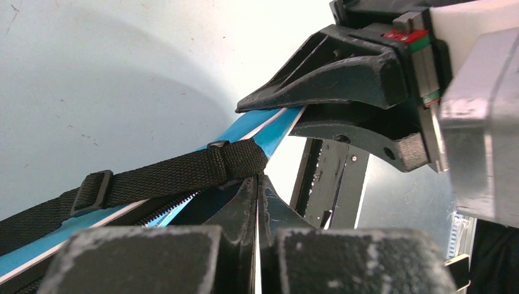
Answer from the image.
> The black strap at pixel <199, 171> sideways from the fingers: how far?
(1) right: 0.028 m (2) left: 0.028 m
(2)
